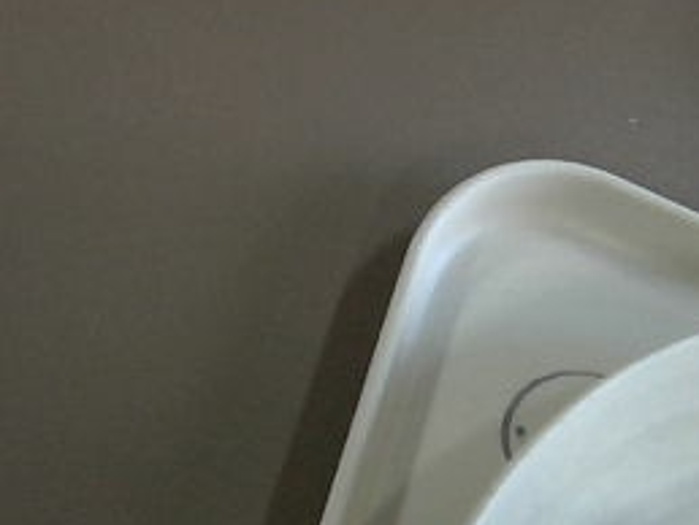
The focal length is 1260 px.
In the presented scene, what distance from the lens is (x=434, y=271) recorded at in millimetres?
239

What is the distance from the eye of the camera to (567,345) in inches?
9.72

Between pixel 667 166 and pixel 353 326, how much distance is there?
8.5 centimetres

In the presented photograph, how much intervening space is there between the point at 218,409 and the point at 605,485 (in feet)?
0.22

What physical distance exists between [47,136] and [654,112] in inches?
5.16

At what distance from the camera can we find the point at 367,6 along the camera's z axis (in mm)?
267

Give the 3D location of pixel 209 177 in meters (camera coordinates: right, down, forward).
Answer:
(-0.026, -0.016, 0.240)

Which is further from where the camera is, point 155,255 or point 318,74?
point 318,74

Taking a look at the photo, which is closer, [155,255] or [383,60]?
[155,255]

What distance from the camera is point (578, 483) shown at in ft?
0.67

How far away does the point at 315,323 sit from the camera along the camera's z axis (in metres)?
0.23

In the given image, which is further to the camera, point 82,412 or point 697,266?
point 697,266

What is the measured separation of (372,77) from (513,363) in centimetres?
6.6

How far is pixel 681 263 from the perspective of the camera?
25.9 centimetres

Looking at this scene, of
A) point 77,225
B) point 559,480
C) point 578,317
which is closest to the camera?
point 559,480

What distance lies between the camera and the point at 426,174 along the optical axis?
25.5 cm

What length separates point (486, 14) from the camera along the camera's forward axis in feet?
0.90

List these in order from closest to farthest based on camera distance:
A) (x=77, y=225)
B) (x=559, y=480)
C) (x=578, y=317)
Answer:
1. (x=559, y=480)
2. (x=77, y=225)
3. (x=578, y=317)

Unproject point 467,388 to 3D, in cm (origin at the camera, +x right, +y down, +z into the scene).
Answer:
(2.2, 2.4, 23.7)

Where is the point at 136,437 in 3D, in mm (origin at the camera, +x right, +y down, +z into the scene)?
(-36, 30, 216)

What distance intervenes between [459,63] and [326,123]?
3.5 centimetres

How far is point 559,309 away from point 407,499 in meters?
0.05

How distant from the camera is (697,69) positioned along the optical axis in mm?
288
